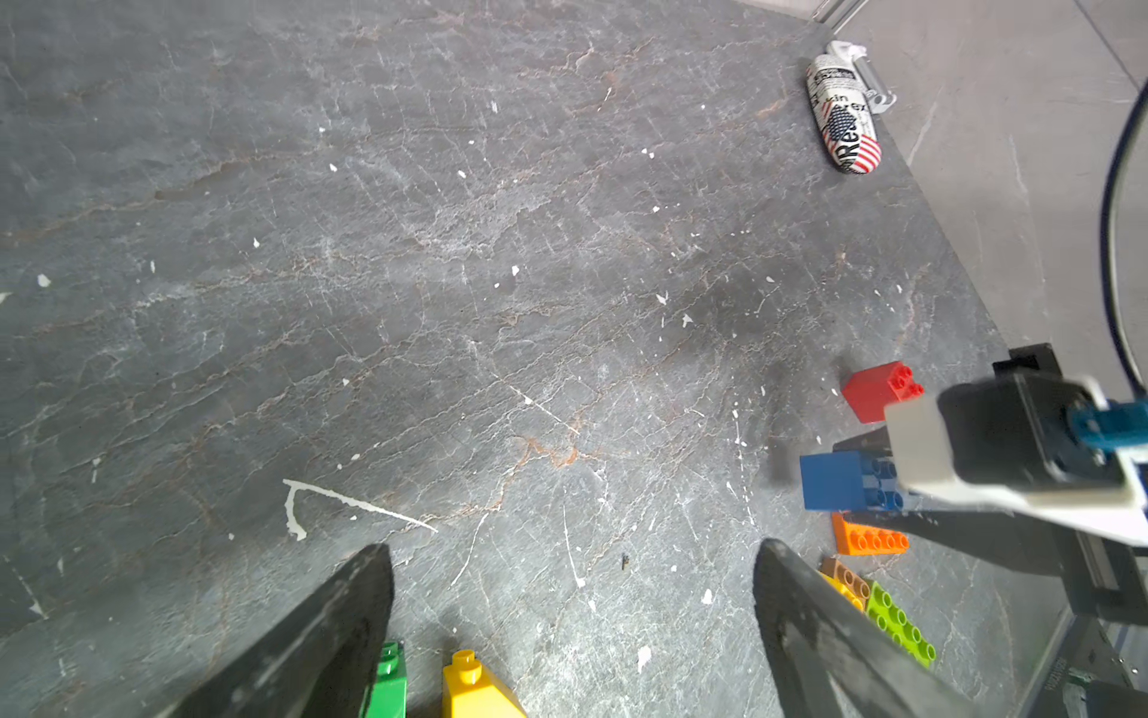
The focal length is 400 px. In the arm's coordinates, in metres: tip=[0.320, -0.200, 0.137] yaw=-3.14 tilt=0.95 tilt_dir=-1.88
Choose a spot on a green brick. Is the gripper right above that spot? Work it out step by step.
Green brick: at (388, 694)
Where the gripper would land: (476, 551)
Offset right in the image ≈ -0.032 m
Offset up in the image ≈ -0.041 m
Image right, in the arm's axes = (cos(yaw), sin(yaw)) = (cos(-3.14), sin(-3.14)) = (-1.000, -0.002)
Image up, in the arm's axes = (-sin(yaw), cos(yaw)) = (0.002, -1.000)
Move = offset right × image right + offset up × image up = -0.032 × (-1.000, -0.002) + (-0.041) × (0.002, -1.000) = (0.032, 0.041) m
Goal = tip + move = (0.320, -0.200) + (0.032, 0.041) = (0.352, -0.159) m
Distance to move = √(0.032² + 0.041²) = 0.052 m
Lined up (within 0.02 m)? 0.052 ≥ 0.02, so no
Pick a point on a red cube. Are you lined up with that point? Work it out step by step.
Red cube: at (882, 385)
Where the gripper would land: (476, 551)
Offset right in the image ≈ 0.305 m
Offset up in the image ≈ 0.107 m
Image right, in the arm's axes = (cos(yaw), sin(yaw)) = (cos(-3.14), sin(-3.14)) = (-1.000, -0.002)
Image up, in the arm's axes = (-sin(yaw), cos(yaw)) = (0.002, -1.000)
Move = offset right × image right + offset up × image up = 0.305 × (-1.000, -0.002) + 0.107 × (0.002, -1.000) = (-0.305, -0.108) m
Goal = tip + move = (0.320, -0.200) + (-0.305, -0.108) = (0.015, -0.308) m
Distance to move = √((-0.305)² + (-0.108)²) = 0.324 m
Lined up (within 0.02 m)? 0.324 ≥ 0.02, so no
